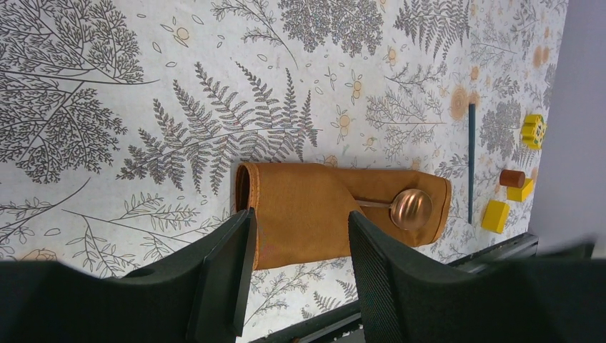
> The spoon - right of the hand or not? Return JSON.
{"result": true}
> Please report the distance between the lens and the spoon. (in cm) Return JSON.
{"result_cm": 34.1}
